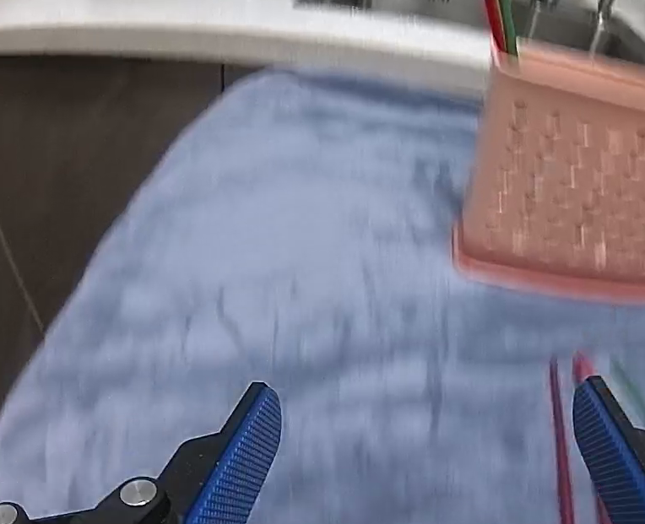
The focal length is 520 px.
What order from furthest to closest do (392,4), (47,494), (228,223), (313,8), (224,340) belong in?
(392,4) > (313,8) > (228,223) > (224,340) > (47,494)

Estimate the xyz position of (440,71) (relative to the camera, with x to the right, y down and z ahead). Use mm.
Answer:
(122, -206, 523)

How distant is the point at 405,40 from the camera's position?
21.30 inches

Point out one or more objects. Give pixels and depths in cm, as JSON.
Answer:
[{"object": "white counter", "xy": [85, 11], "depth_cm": 60.1}, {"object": "blue towel", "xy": [296, 289], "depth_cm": 32.0}, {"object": "pink perforated utensil holder", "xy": [596, 192], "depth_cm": 28.1}]

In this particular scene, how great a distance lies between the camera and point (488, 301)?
1.041 ft

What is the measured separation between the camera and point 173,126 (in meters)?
0.646

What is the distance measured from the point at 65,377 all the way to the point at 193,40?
428 mm

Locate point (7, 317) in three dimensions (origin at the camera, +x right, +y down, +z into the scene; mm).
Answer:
(-675, 118, 950)

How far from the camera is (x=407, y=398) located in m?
0.262

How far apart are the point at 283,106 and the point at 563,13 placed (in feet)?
2.172

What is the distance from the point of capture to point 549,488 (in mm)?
220

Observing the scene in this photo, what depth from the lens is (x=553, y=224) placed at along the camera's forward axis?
301mm

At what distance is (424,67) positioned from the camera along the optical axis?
20.61 inches

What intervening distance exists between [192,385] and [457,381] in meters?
0.142

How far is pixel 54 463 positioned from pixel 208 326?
119 millimetres

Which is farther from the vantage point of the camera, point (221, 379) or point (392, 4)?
point (392, 4)

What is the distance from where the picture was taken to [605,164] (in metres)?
0.268

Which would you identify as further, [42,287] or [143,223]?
[42,287]
